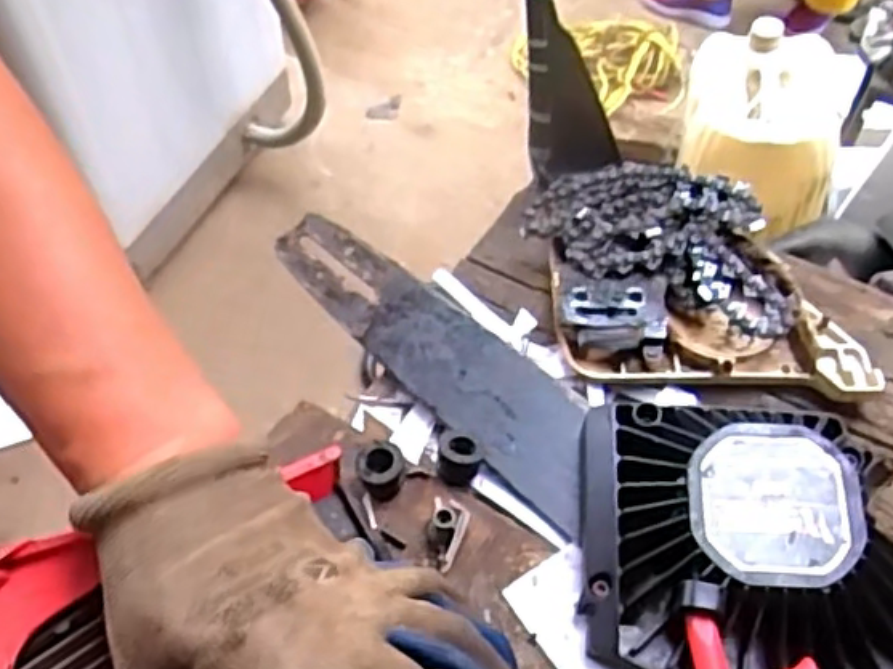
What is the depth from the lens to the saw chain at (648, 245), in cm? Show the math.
Opposite edges: (524, 211), (796, 308)
Actual size across the line of sight: about 17.4 cm
Apparent size = sqrt((796 - 524)^2 + (308 - 211)^2) = 289 px
Focal length: about 910 px
Depth = focal length * actual size / apparent size = 910 * 17.4 / 289 = 54.8 cm
